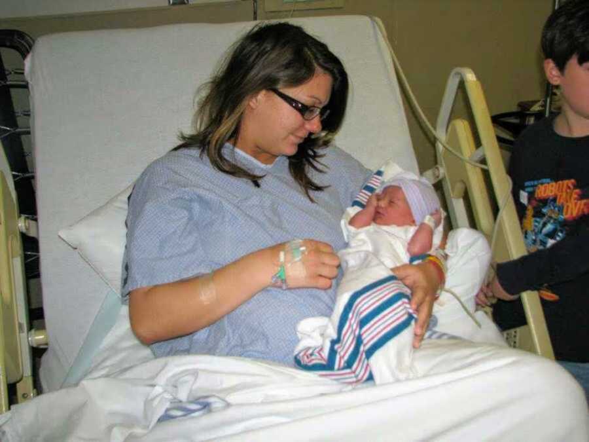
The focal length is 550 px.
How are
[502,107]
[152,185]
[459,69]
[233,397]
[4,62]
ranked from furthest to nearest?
[502,107], [4,62], [459,69], [152,185], [233,397]

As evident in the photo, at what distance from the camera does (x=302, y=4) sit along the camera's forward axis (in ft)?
8.61

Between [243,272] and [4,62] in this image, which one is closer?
[243,272]

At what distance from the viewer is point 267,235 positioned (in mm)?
1388

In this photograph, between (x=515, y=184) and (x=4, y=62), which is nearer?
(x=515, y=184)

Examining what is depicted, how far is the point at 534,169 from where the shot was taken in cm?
164

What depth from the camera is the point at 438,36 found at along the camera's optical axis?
285 cm

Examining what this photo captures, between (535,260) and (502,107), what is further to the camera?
(502,107)

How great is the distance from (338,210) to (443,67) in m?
1.67

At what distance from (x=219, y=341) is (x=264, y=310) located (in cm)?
14

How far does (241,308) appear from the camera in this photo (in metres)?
1.30

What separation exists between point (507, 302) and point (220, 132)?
1020 millimetres

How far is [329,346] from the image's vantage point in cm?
120

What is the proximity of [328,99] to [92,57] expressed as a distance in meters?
0.90

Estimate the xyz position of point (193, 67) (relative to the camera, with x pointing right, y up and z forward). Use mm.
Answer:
(-348, 527, 1875)

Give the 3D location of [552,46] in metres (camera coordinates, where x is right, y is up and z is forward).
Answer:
(0.74, 0.50, 1.56)

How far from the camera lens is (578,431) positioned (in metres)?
1.04

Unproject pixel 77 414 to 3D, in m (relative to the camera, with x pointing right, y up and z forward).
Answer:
(-0.49, -0.44, 1.24)

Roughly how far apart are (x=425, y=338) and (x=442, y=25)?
6.69ft

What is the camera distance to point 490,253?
1524 mm

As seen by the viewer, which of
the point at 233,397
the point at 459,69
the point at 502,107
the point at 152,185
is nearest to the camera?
the point at 233,397

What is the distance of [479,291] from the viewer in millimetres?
1624

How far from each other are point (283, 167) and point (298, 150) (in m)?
0.08
